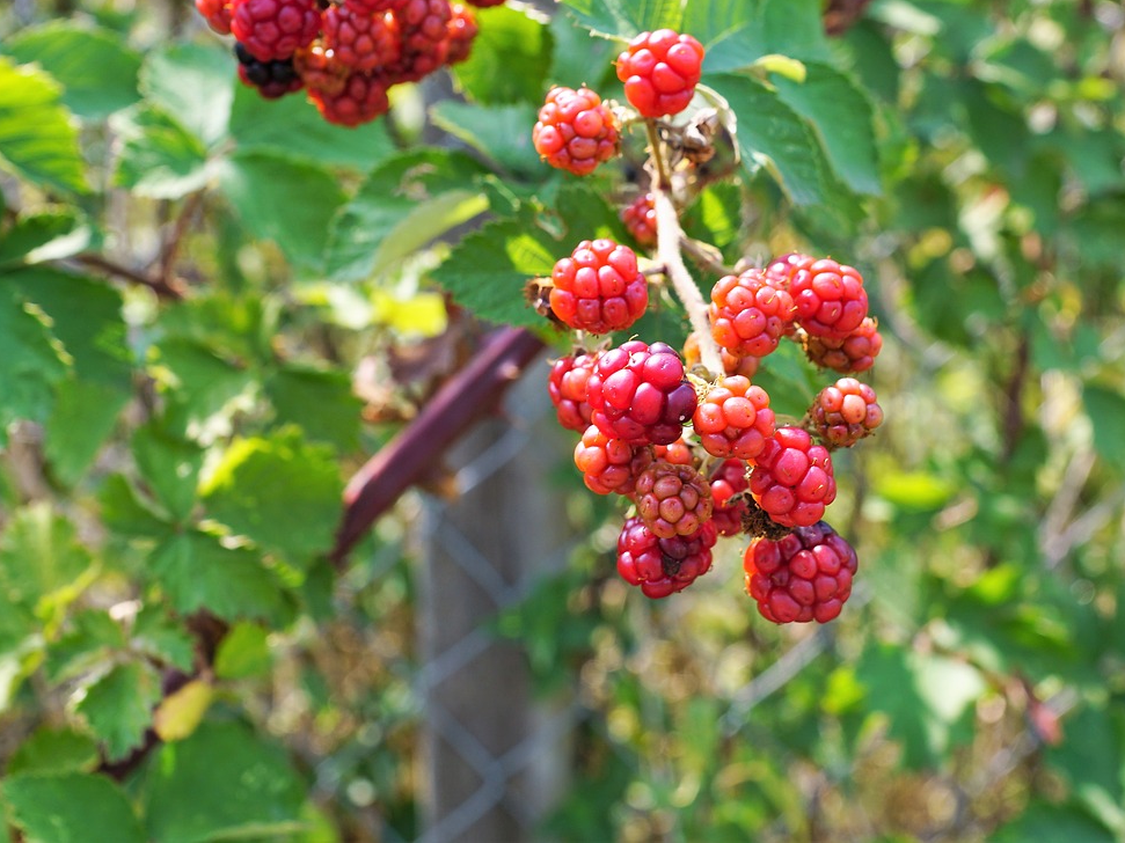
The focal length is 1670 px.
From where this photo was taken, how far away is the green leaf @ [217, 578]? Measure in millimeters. The depth is 281 millimeters.
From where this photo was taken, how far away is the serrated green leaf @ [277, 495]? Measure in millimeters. The depth is 288 millimeters.
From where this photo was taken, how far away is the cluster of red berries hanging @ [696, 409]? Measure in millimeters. The depth is 183 millimeters.
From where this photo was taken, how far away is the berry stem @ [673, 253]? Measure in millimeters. The depth is 205 millimeters.
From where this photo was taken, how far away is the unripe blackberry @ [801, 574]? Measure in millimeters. The depth is 193 millimeters.
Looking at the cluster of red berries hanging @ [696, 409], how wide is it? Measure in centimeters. It's about 3.7 centimeters across.
